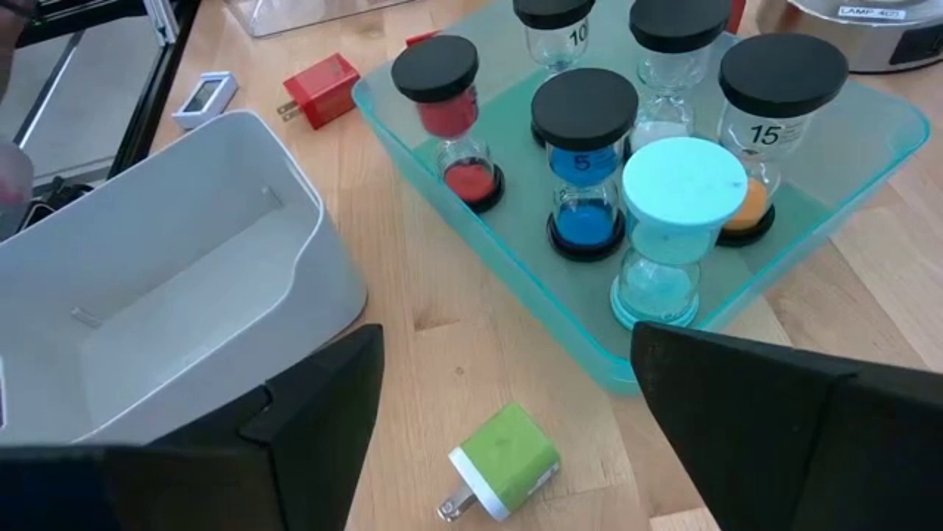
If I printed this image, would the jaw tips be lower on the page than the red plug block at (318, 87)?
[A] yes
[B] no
A
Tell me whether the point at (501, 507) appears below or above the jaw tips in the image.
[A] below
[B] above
A
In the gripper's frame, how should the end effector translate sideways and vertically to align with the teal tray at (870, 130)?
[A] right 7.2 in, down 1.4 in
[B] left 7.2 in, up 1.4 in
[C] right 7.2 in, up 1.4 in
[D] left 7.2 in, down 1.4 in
C
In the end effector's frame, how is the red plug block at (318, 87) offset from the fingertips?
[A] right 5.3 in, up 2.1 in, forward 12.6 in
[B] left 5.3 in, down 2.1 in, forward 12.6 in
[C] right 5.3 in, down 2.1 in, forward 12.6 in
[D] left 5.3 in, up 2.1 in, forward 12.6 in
D
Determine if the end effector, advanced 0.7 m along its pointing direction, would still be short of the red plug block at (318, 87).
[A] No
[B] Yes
A
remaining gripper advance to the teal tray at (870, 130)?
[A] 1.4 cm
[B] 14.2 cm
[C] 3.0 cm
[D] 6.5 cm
B
